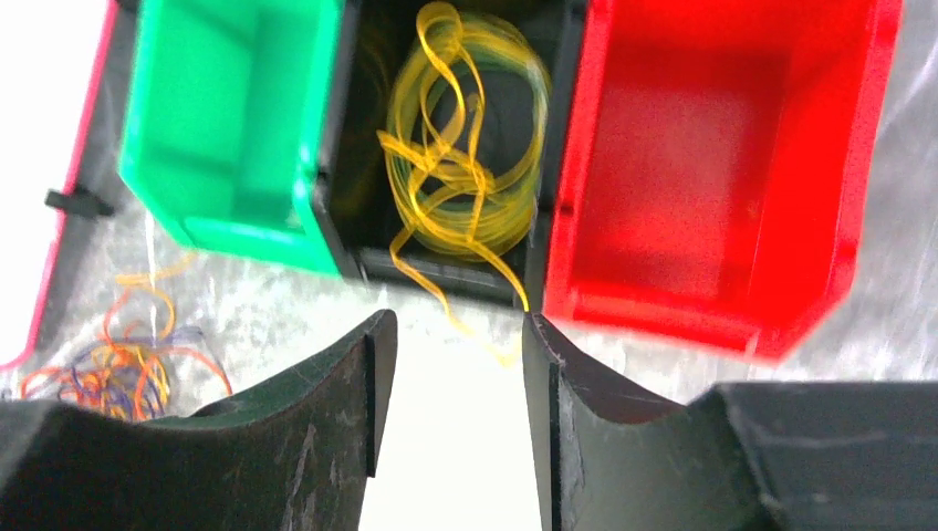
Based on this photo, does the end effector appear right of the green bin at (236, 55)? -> yep
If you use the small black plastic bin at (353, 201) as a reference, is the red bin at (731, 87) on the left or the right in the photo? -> right
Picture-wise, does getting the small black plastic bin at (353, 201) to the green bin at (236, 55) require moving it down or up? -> up
